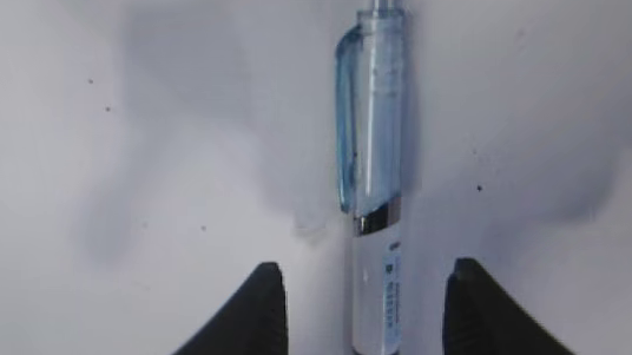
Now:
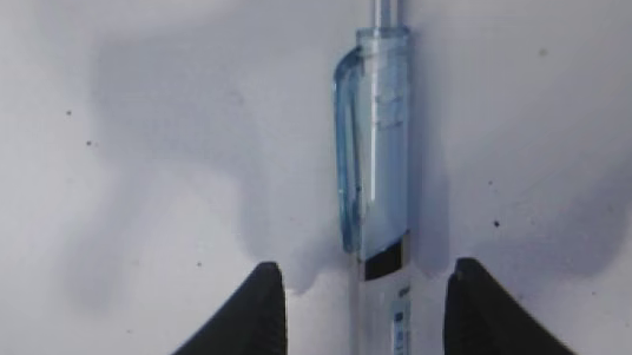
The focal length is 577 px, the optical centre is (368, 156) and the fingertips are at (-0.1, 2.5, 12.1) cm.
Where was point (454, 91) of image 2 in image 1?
[443, 67]
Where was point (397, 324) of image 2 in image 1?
[388, 275]
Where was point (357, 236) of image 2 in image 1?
[353, 197]
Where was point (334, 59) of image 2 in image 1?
[336, 35]
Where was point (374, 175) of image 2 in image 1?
[370, 139]
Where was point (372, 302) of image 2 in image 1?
[365, 256]
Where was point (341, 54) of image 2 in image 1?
[342, 32]
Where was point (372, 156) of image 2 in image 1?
[368, 122]
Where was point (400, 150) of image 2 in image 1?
[394, 118]
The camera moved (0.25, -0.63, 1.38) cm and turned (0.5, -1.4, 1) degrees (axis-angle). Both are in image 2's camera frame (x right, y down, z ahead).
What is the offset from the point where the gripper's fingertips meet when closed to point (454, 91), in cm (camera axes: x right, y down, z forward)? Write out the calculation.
Same point in image 1: (443, 67)
Lens distortion: small
Corrected for the turn = (443, 67) rotated by (-0.5, 1.4, -1) degrees = (456, 70)
Parallax in y = 70 - 91 = -21 px
Pixels from centre = 70 - 156 = -86 px
Depth = (focal length * move down - pixels from centre * move ahead) / parallax = (577 * (-0.63) - (-86) * 1.38) / (-21) = (-363.51 - (-118.68)) / (-21) = -244.83 / (-21) = 11.7 cm
Right of the camera = (x - centre x) * depth / focal length = (454 - 368) * 11.7 / 577 = 1.7 cm
Down from the camera = (y - centre y) * depth / focal length = (91 - 156) * 11.7 / 577 = -1.3 cm
Offset = (right, down, depth) - fingertips = (1.7, -1.3, 11.7) - (-0.1, 2.5, 12.1) = (1.8, -3.8, -0.4) cm
Between the fingers? no
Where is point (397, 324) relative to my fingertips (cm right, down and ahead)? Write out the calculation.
Same point in image 1: (388, 275)
Lens distortion: small
Corrected for the turn = (388, 275) rotated by (-0.5, 1.4, -1) degrees = (404, 280)
Parallax in y = 280 - 324 = -44 px
Pixels from centre = 280 - 156 = 124 px
Depth = (focal length * move down - pixels from centre * move ahead) / parallax = (577 * (-0.63) - 124 * 1.38) / (-44) = (-363.51 - 171.12) / (-44) = -534.63 / (-44) = 12.2 cm
Right of the camera = (x - centre x) * depth / focal length = (397 - 368) * 12.2 / 577 = 0.6 cm
Down from the camera = (y - centre y) * depth / focal length = (324 - 156) * 12.2 / 577 = 3.6 cm
Offset = (right, down, depth) - fingertips = (0.6, 3.6, 12.2) - (-0.1, 2.5, 12.1) = (0.7, 1.1, 0.1) cm
Between the fingers? yes
